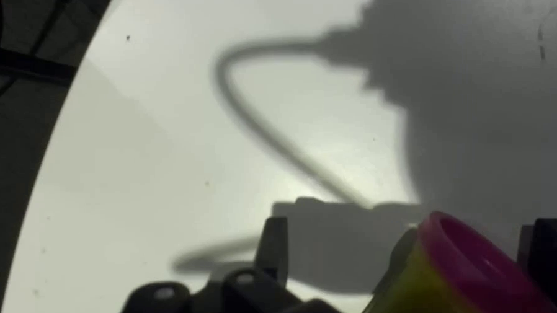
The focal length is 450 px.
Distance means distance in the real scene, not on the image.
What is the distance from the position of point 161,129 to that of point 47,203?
0.06 metres

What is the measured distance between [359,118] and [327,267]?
6.0cm

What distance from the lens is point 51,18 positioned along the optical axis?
99.6cm

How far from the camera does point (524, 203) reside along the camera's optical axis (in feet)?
0.51

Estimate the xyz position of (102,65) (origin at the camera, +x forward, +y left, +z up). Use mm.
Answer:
(197, 72, 37)

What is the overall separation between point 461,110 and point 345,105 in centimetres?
4.3

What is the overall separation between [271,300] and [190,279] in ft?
0.31

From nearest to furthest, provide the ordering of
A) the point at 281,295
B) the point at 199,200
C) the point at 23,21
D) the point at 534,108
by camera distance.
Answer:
the point at 281,295 → the point at 534,108 → the point at 199,200 → the point at 23,21

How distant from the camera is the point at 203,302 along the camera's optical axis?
0.11 metres

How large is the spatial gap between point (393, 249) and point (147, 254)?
102 mm

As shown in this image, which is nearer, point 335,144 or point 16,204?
point 335,144

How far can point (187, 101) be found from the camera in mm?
189

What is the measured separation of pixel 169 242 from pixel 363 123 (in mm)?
94

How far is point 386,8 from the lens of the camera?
16.7 centimetres

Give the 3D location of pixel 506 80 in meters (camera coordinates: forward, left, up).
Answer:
(0.156, -0.082, 0.027)

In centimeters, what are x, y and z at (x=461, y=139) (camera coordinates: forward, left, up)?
(16.1, -6.7, 0.6)

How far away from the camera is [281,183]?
18.0 centimetres

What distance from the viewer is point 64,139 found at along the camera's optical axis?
20.3cm

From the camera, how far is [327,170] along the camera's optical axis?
0.17 metres

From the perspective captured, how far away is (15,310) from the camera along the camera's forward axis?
0.21m

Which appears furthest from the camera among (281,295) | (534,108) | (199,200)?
(199,200)

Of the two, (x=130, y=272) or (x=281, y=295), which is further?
(x=130, y=272)
